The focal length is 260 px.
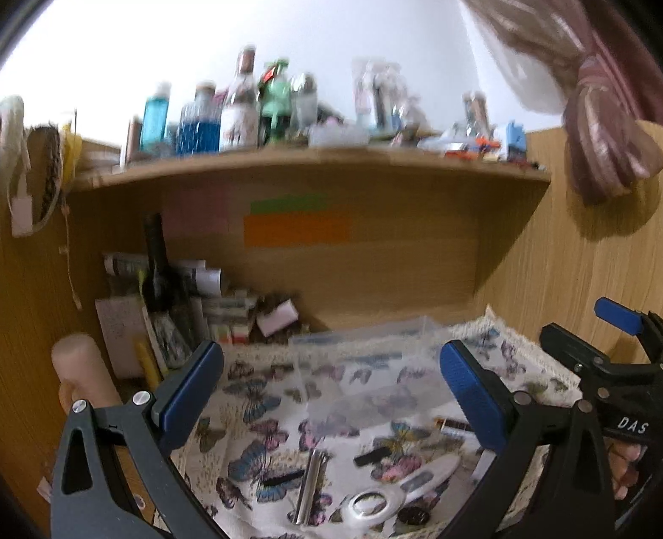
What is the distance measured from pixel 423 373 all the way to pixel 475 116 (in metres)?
0.514

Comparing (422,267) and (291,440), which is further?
(422,267)

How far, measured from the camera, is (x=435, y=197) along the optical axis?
0.511m

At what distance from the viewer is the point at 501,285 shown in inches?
18.61

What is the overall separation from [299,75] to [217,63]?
0.794 ft

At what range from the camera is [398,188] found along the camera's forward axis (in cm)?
49.5

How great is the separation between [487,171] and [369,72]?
290 millimetres

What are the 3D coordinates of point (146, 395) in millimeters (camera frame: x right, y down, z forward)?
(-60, 41, 62)

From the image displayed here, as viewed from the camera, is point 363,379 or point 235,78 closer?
point 235,78

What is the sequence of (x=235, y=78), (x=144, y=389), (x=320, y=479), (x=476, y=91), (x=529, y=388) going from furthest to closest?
(x=476, y=91), (x=144, y=389), (x=529, y=388), (x=235, y=78), (x=320, y=479)

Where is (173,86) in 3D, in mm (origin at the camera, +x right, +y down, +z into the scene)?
(-339, -393, 378)

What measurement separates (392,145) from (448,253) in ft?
1.156

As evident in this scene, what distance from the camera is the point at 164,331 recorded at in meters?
0.299

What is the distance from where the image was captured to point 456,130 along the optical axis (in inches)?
15.38

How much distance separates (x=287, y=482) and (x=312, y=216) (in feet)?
1.418

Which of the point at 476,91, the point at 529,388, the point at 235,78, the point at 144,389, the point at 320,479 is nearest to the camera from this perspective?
the point at 320,479

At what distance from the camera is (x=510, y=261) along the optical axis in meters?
0.441

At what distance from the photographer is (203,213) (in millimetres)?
451

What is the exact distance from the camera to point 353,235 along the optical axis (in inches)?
20.00

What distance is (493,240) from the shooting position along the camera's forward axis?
493 millimetres

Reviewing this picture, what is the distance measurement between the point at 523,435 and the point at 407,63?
659mm

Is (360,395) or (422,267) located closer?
(360,395)

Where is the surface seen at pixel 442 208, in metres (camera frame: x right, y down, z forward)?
(0.240, -0.132, 0.518)
